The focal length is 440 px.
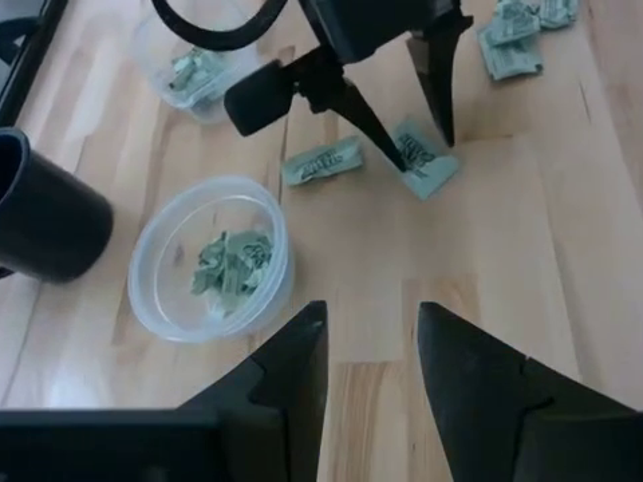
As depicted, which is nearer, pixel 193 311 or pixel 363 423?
pixel 363 423

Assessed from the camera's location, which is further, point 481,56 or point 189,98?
point 189,98

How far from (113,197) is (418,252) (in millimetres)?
281

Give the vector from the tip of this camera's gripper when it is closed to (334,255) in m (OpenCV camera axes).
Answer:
(-0.005, -0.011, 0.177)

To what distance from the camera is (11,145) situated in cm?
33.4

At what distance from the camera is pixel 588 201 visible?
0.240m

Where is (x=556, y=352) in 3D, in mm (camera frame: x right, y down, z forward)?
(120, 57, 215)

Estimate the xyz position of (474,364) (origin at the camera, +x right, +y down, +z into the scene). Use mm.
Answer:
(26, 21, 71)

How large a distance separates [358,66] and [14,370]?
0.367m

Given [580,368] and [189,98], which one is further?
[189,98]

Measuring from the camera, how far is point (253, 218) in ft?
1.056

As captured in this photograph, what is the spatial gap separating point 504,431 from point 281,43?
40.1cm

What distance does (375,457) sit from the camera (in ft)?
0.740

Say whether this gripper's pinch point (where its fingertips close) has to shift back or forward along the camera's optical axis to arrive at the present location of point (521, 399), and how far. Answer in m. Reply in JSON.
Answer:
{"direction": "back", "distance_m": 0.050}

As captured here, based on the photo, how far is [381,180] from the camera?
29.7 centimetres

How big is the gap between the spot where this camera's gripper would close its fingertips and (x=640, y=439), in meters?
0.073

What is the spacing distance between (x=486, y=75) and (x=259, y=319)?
22.8cm

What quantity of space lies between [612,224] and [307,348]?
0.224 m

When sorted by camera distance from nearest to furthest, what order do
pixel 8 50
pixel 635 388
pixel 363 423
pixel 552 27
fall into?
1. pixel 635 388
2. pixel 363 423
3. pixel 552 27
4. pixel 8 50

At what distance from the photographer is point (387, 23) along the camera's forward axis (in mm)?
191

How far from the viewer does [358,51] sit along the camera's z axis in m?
0.200

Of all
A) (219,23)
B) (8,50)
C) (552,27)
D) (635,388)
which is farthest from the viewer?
(8,50)

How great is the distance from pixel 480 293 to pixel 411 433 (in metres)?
0.084

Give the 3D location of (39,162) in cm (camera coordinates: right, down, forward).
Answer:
(-20.5, -5.7, 31.9)

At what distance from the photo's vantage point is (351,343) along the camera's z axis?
0.840 feet

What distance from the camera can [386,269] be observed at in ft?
0.878

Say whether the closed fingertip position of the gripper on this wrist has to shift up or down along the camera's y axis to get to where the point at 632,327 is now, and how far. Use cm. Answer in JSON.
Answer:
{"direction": "down", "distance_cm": 2.3}
